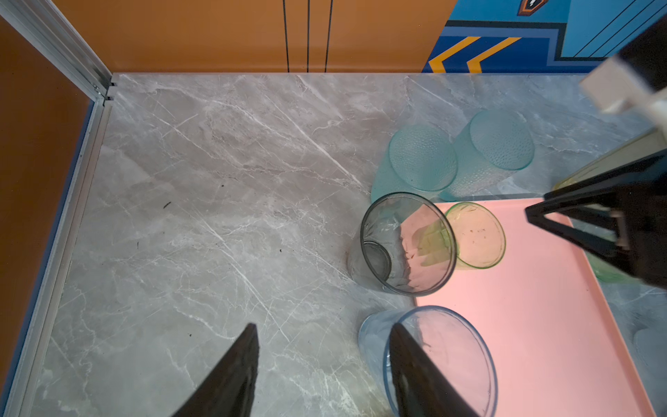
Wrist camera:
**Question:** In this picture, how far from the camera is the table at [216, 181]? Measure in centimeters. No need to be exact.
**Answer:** I'd say 35 cm.

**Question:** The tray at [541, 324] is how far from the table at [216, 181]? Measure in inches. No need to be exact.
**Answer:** approx 19 in

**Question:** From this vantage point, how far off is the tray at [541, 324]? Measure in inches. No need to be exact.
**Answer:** The depth is 12 in.

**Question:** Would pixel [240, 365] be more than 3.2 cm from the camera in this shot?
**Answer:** yes

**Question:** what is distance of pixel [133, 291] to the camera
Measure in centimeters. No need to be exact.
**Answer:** 29 cm, roughly.

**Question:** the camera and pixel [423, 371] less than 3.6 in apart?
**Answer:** yes

